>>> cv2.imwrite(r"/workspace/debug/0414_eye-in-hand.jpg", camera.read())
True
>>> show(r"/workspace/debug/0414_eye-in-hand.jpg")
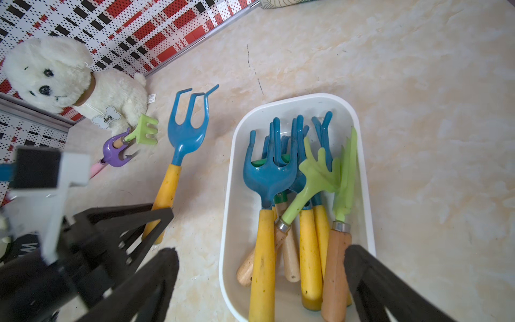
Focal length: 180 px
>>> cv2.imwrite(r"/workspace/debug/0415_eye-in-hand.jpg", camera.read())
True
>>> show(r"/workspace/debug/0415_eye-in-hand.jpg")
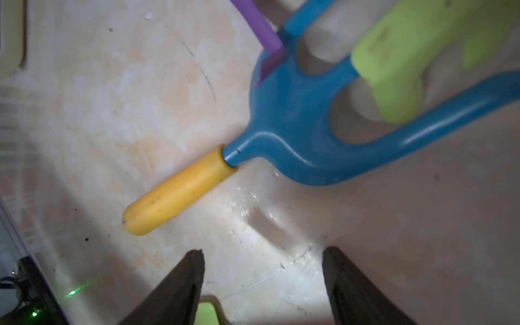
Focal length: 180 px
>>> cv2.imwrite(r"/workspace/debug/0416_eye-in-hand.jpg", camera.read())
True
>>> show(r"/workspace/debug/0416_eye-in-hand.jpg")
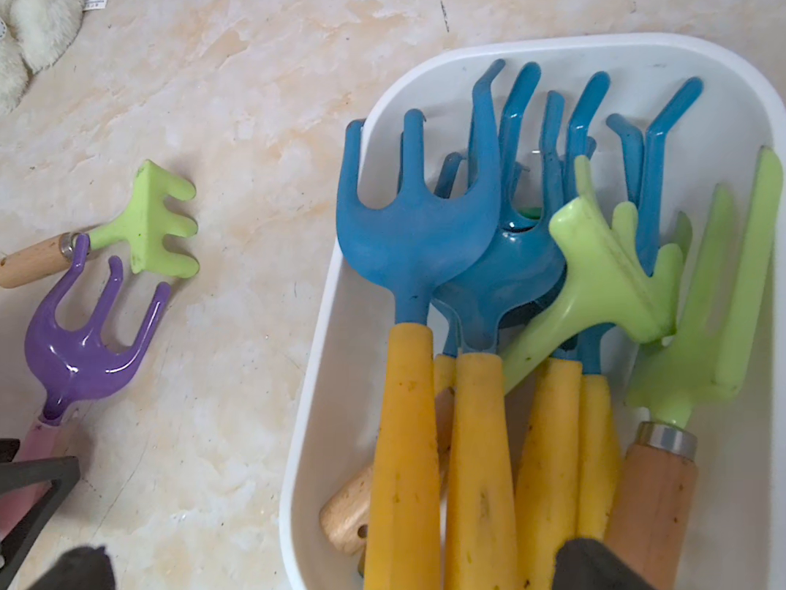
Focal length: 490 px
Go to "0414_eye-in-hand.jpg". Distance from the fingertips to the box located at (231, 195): 0.155 m.
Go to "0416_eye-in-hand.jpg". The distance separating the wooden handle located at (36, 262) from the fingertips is 0.348 m.
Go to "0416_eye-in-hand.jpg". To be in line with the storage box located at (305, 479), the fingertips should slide 0.011 m left.
